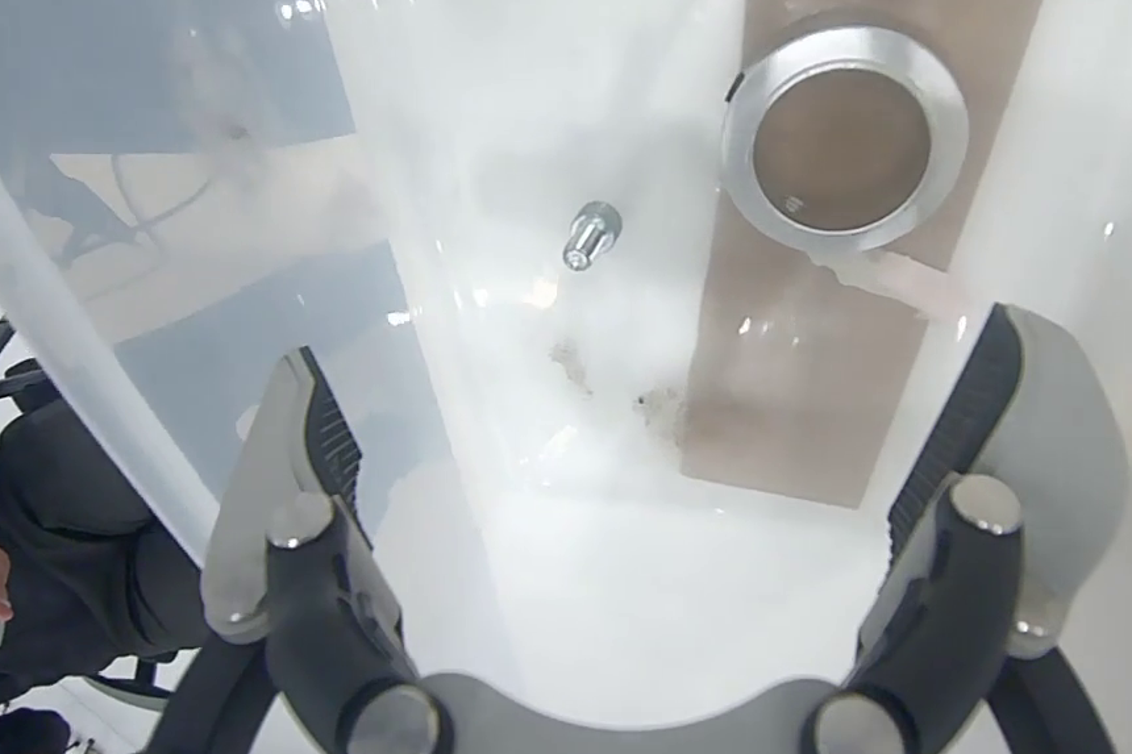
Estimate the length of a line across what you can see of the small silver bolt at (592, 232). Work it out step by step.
Real size ≈ 2.0 cm
Endpoints: (568, 269), (612, 204)
Size in the image = √((612 - 568)² + (269 - 204)²) = 78 px
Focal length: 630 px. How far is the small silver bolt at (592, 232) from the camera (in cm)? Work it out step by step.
Distance from the camera = focal length × real size / size in the image = 630 × 2.0 / 78 = 16.2 cm
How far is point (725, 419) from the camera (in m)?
0.20
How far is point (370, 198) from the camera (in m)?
0.18
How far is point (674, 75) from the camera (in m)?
0.14
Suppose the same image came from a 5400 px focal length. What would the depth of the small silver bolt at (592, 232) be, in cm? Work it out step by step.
Distance from the camera = focal length × real size / size in the image = 5400 × 2.0 / 78 = 138.5 cm
